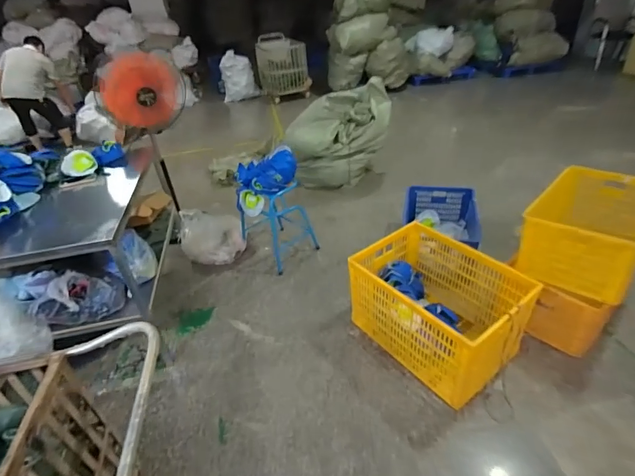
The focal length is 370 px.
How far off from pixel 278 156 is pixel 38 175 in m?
1.218

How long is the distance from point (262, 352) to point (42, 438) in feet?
3.544

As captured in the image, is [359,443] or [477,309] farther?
[477,309]

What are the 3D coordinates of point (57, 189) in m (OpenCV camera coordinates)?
(-1.331, -0.247, 1.893)

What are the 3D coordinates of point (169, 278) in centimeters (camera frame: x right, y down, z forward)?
(-101.1, 27.3, 252.2)

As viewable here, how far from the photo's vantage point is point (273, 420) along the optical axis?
155.2cm

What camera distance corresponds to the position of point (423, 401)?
152.3 cm

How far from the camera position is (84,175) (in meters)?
1.924

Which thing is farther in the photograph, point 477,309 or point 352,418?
point 477,309

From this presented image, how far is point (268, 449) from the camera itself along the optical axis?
1.489 meters

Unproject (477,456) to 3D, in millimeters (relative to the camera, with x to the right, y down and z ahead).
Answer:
(613, 839, 1418)

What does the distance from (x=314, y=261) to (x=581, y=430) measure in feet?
5.083

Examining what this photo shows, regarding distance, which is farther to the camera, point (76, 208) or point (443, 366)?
point (76, 208)

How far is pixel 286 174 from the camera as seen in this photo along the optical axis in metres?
2.199

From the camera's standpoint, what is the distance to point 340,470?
1.376 m

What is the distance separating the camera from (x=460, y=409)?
151.3 centimetres

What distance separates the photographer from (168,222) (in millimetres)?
2271

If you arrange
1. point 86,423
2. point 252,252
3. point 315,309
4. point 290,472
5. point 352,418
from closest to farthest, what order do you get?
1. point 86,423
2. point 290,472
3. point 352,418
4. point 315,309
5. point 252,252

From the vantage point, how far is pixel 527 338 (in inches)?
67.89

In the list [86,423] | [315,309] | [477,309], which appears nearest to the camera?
[86,423]

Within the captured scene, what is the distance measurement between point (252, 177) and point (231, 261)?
652mm

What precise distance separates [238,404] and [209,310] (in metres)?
0.625

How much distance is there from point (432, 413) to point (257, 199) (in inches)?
57.58
